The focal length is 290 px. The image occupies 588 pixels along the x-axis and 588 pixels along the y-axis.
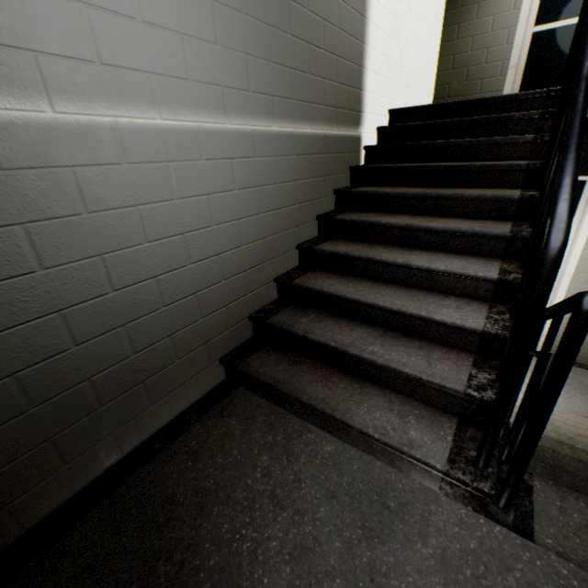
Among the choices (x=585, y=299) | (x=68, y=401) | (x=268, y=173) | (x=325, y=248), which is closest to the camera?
(x=585, y=299)

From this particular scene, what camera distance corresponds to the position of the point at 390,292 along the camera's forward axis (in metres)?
1.87

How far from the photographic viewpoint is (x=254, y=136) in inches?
68.6

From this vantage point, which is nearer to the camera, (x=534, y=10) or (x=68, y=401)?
(x=68, y=401)

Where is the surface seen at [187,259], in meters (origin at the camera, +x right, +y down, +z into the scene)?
(-0.56, -0.18, 1.55)

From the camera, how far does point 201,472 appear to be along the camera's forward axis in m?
1.40

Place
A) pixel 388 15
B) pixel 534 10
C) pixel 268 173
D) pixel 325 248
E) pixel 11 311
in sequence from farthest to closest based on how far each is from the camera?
pixel 534 10 > pixel 388 15 > pixel 325 248 > pixel 268 173 > pixel 11 311

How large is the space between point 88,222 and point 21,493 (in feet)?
3.62

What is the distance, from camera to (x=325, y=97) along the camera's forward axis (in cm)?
223

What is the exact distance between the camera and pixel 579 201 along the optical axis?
4012 millimetres

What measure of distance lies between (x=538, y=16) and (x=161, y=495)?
240 inches

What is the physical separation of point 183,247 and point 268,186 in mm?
744

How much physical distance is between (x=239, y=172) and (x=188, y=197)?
1.26 feet

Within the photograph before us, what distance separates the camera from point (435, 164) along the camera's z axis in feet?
7.73

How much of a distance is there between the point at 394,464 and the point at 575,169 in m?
1.32

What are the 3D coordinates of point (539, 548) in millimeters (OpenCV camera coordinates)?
(901, 932, 1078)

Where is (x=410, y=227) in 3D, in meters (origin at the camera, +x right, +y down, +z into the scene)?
(0.81, -0.47, 2.06)

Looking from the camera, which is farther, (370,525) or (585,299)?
(370,525)

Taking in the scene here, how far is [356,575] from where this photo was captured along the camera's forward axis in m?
1.03

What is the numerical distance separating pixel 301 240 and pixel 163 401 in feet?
4.92

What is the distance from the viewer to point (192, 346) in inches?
67.0

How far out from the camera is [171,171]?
4.51 ft

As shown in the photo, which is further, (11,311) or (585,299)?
(11,311)
